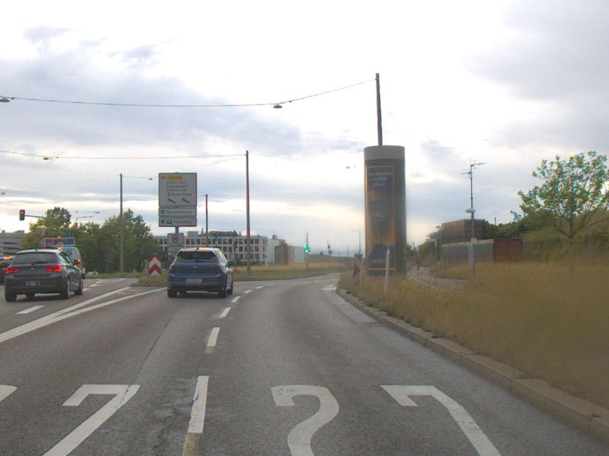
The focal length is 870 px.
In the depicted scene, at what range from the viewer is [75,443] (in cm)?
665

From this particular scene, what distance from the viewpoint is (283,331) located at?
15.9 metres

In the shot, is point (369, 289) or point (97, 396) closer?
point (97, 396)

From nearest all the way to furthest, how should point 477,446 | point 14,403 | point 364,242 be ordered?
point 477,446
point 14,403
point 364,242

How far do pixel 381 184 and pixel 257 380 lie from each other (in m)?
20.6

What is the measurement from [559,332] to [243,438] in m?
5.26

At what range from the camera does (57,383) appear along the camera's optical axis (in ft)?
31.5

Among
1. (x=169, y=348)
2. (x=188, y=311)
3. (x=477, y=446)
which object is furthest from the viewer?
(x=188, y=311)

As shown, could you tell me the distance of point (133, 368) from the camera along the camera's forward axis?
35.7 feet

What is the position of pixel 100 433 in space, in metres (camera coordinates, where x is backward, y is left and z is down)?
(-7.06, 1.67, 1.61)

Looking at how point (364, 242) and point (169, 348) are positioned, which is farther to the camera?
point (364, 242)

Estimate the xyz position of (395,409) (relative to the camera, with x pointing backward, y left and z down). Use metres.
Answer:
(-8.21, -0.86, 1.65)

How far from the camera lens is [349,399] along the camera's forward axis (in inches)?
348

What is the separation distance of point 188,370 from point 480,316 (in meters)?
4.95

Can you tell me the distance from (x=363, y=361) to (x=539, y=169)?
969 inches

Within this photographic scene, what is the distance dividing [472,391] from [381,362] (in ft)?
8.35

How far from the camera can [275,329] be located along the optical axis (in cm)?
1626

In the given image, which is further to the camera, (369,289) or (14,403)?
(369,289)

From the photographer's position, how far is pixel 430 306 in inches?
609

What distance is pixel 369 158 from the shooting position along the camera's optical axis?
30.2 m

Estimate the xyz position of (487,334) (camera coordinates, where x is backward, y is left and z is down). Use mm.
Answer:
(-11225, -2359, 1316)

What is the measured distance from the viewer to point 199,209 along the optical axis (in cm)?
4742

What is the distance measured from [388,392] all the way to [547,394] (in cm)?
163
